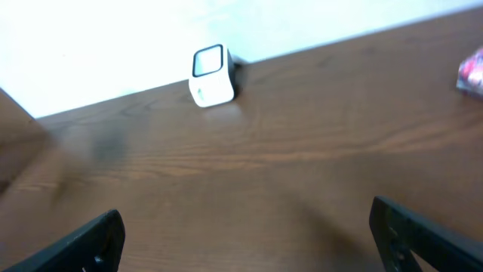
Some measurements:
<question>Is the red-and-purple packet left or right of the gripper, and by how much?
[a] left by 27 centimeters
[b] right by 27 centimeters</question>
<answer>b</answer>
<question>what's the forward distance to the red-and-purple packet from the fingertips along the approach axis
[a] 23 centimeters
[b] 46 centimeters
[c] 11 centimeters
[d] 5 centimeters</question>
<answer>a</answer>
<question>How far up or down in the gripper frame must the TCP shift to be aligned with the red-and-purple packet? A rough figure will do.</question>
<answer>Up by 2 centimeters.</answer>
